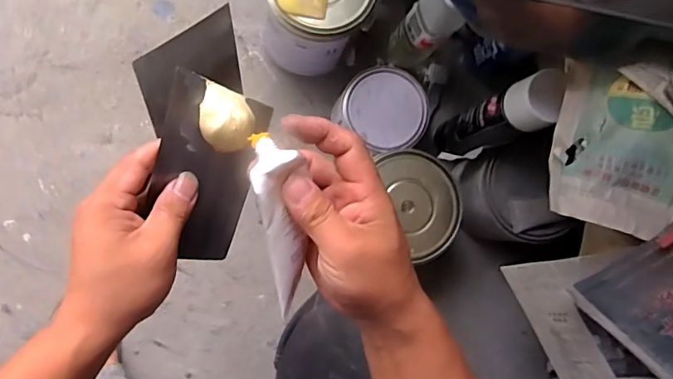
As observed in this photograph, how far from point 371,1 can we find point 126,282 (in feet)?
1.84

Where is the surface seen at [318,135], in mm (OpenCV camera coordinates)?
(-13, -32, 291)

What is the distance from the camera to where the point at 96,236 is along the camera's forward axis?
27.7 cm

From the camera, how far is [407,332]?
0.32 m

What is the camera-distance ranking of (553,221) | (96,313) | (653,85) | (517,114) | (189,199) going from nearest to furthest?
(96,313) < (189,199) < (653,85) < (517,114) < (553,221)

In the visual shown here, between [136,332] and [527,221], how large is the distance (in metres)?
0.63

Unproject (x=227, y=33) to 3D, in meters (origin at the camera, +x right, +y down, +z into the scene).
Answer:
(-0.074, -0.104, 0.323)

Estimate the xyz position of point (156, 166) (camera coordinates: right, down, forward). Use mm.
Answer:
(-122, -15, 314)

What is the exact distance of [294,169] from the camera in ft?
0.99

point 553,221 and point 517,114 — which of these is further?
point 553,221

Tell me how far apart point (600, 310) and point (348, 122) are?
407 mm

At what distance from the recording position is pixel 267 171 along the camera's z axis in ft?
0.94

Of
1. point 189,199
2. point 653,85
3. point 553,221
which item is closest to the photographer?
point 189,199

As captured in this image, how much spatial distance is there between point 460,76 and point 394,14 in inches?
6.70

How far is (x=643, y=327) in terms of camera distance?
0.55 metres

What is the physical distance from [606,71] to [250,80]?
517mm

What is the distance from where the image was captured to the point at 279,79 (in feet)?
2.75

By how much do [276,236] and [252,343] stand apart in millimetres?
533

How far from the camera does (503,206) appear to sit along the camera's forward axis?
29.17 inches

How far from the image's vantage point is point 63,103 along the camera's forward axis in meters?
0.78

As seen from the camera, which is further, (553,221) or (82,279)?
(553,221)

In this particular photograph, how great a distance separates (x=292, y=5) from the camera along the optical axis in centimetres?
67.7

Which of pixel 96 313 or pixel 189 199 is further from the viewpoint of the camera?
pixel 189 199
